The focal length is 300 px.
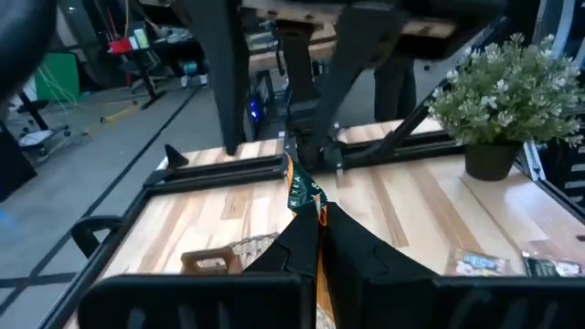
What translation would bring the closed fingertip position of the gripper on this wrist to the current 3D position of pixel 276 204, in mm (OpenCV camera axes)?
(-43, 50, 445)

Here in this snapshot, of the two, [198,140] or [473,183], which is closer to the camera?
[473,183]

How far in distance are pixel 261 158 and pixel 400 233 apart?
13.67 inches

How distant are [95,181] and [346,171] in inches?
102.71

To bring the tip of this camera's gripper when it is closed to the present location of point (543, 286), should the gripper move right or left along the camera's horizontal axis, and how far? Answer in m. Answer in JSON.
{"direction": "right", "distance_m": 0.019}

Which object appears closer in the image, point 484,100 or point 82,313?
point 82,313

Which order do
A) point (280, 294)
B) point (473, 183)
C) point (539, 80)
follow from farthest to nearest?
1. point (473, 183)
2. point (539, 80)
3. point (280, 294)

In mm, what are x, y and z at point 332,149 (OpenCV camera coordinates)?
(79, -37, 618)

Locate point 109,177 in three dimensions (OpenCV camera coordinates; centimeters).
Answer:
(-157.1, 9.0, 249.5)

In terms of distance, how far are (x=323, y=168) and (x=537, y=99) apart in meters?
0.352

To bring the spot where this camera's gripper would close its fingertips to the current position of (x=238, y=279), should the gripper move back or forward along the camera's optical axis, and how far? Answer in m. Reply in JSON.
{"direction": "back", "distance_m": 0.074}

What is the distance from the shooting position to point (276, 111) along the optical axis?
2592mm

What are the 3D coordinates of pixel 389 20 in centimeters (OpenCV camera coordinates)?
(4.1, -6.3, 12.6)

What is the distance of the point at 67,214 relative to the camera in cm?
215.3

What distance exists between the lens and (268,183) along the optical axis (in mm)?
616

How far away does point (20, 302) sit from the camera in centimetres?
151.7

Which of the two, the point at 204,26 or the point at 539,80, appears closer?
the point at 204,26

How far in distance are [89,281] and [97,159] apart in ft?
9.513

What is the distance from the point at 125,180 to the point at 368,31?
8.733ft

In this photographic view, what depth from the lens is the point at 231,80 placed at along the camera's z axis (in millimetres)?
146

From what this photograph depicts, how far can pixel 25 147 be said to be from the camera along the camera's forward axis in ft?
9.951

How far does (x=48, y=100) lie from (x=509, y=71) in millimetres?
4824

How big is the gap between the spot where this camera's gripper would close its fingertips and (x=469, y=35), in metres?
0.115

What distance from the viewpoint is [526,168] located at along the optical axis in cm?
49.3

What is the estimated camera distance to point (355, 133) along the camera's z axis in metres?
0.714

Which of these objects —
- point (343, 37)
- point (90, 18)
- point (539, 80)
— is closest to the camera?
point (343, 37)

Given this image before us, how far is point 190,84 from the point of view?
4.184 meters
